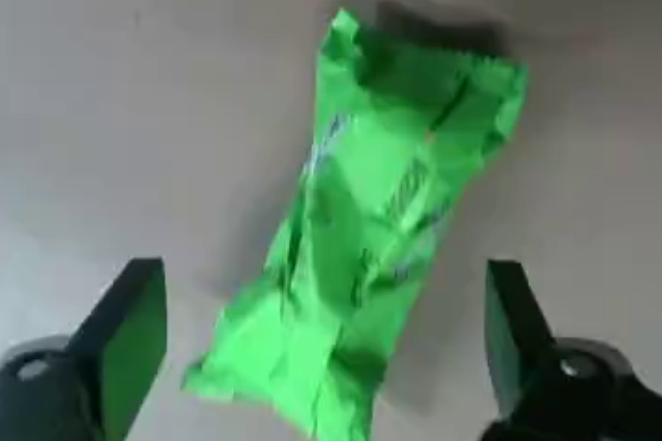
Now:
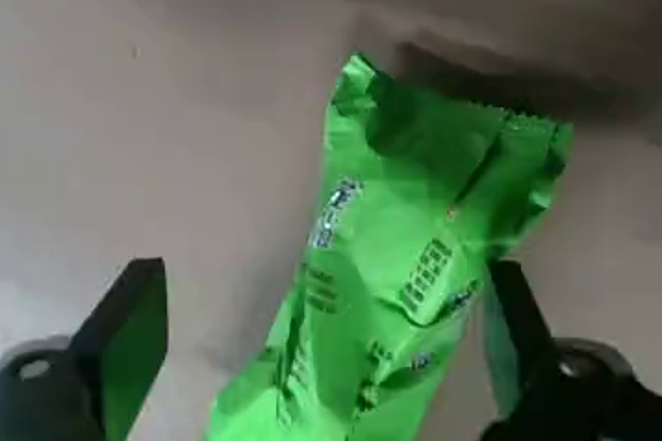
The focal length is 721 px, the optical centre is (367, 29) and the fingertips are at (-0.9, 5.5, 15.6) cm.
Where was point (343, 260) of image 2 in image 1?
[336, 182]
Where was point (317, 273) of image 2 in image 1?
[314, 193]
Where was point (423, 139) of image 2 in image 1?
[403, 81]
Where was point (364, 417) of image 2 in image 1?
[356, 314]
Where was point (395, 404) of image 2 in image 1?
[382, 304]
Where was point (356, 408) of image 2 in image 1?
[350, 305]
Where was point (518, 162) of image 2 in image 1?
[484, 98]
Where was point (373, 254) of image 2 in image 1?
[362, 177]
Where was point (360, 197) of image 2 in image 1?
[350, 129]
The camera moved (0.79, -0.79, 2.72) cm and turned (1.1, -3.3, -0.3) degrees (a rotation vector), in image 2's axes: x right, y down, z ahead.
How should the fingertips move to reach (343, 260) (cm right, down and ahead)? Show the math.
Match in image 1: (336, 182)
Lens distortion: small
With the camera's turn undone = (336, 182) rotated by (-1.1, 3.3, 0.3) degrees = (377, 196)
Disparity in y = 196 − 260 = -64 px
Pixels from centre = 196 − 29 = 167 px
Depth = (focal length × move down − pixels from centre × move ahead) ÷ disparity = (721 × (-0.79) − 167 × 2.72) ÷ (-64) = (-569.59 − 454.24) ÷ (-64) = -1023.83 ÷ (-64) = 16.0 cm
Right of the camera = (x − centre x) × depth ÷ focal length = (343 − 367) × 16.0 ÷ 721 = -0.5 cm
Down from the camera = (y − centre y) × depth ÷ focal length = (260 − 29) × 16.0 ÷ 721 = 5.1 cm
From the fingertips = (right, down, depth) − fingertips = (-0.5, 5.1, 16.0) − (-0.9, 5.5, 15.6) = (0.4, -0.4, 0.4) cm
If I closed now, would that point be between the fingertips? yes
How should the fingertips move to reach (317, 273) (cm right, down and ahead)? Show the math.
Match in image 1: (314, 193)
Lens distortion: small
With the camera's turn undone = (314, 193) rotated by (-1.1, 3.3, 0.3) degrees = (355, 207)
Disparity in y = 207 − 273 = -66 px
Pixels from centre = 207 − 29 = 178 px
Depth = (focal length × move down − pixels from centre × move ahead) ÷ disparity = (721 × (-0.79) − 178 × 2.72) ÷ (-66) = (-569.59 − 484.16) ÷ (-66) = -1053.75 ÷ (-66) = 16.0 cm
Right of the camera = (x − centre x) × depth ÷ focal length = (317 − 367) × 16.0 ÷ 721 = -1.1 cm
Down from the camera = (y − centre y) × depth ÷ focal length = (273 − 29) × 16.0 ÷ 721 = 5.4 cm
From the fingertips = (right, down, depth) − fingertips = (-1.1, 5.4, 16.0) − (-0.9, 5.5, 15.6) = (-0.2, -0.1, 0.4) cm
If I closed now, would that point be between the fingertips? yes
